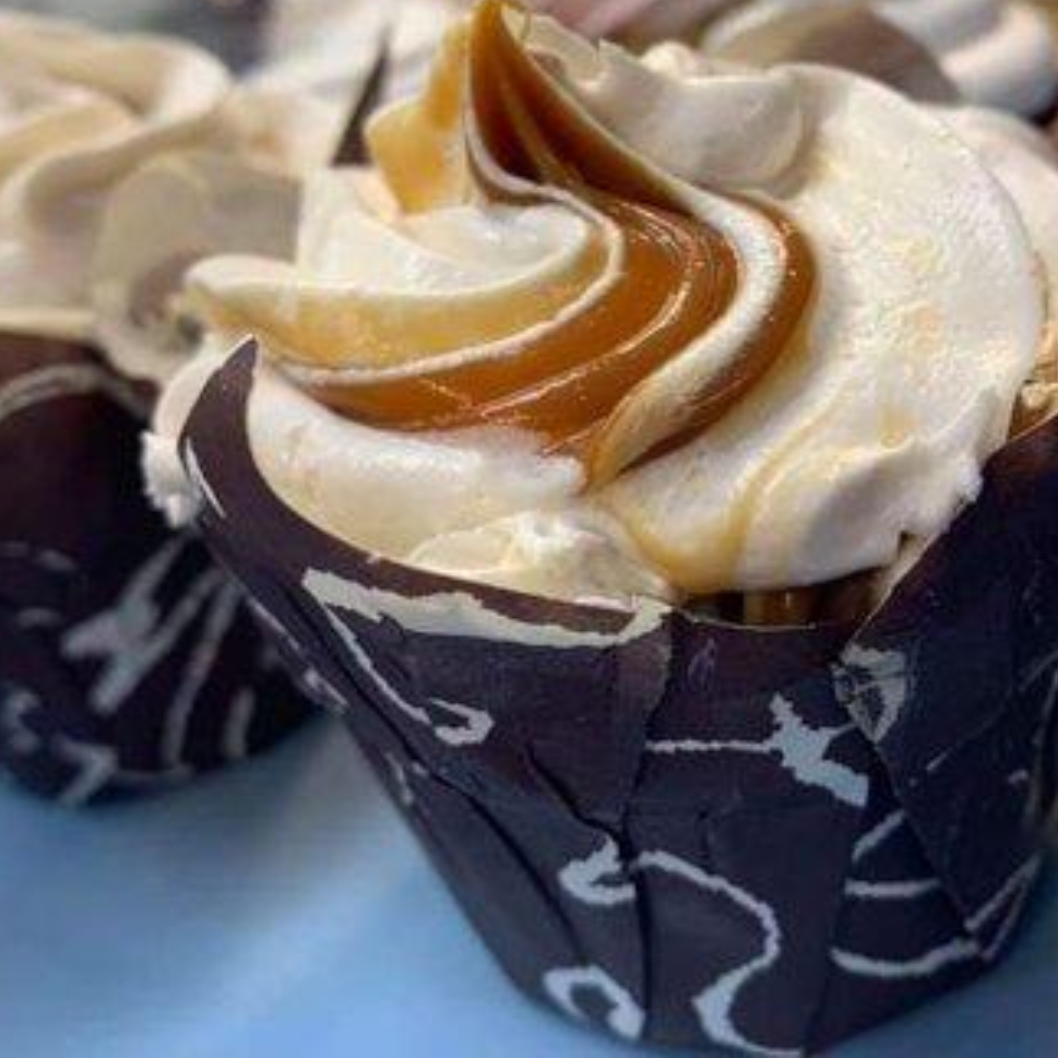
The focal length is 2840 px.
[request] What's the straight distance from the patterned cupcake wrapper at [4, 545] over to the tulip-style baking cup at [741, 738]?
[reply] 10.7 centimetres
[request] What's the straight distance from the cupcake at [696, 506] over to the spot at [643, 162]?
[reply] 4.0 centimetres
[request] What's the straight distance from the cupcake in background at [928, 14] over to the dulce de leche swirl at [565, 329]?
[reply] 16.3 centimetres
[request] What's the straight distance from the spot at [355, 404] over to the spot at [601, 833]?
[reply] 4.5 centimetres
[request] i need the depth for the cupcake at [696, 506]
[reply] 24.8 centimetres
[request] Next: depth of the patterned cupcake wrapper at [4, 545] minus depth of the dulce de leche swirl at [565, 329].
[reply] 6.1 centimetres
